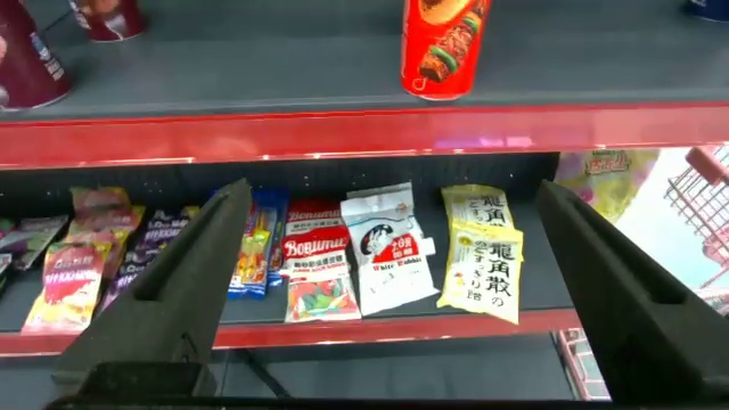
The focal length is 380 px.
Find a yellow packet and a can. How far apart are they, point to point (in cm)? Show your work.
Yellow packet: pixel (484, 252), depth ≈ 69.4 cm
Can: pixel (444, 24), depth ≈ 27.8 cm
Offset in the image plane ≈ 27.1 cm
Depth offset = 69.4 - 27.8 = 41.6 cm
Straight-line distance = √(offset in the image plane² + depth offset²) = √(27.1² + 41.6²) = 49.6 cm
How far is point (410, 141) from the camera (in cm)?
33.0
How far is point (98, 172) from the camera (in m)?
0.760
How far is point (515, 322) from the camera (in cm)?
60.9
